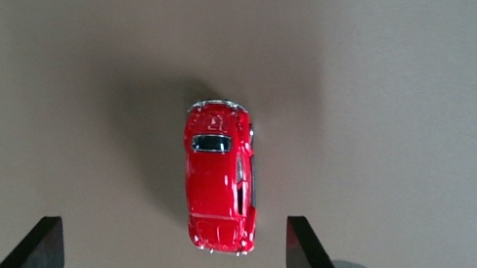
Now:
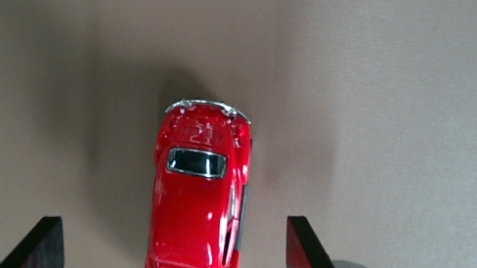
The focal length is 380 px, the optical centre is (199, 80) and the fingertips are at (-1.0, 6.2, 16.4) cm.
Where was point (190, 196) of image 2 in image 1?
[210, 167]
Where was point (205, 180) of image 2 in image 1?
[220, 155]
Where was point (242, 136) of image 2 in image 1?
[242, 122]
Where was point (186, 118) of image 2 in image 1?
[202, 114]
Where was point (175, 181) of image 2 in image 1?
[199, 158]
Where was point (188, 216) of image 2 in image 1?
[211, 182]
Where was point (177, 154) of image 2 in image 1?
[199, 139]
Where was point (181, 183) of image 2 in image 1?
[203, 159]
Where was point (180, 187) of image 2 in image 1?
[203, 162]
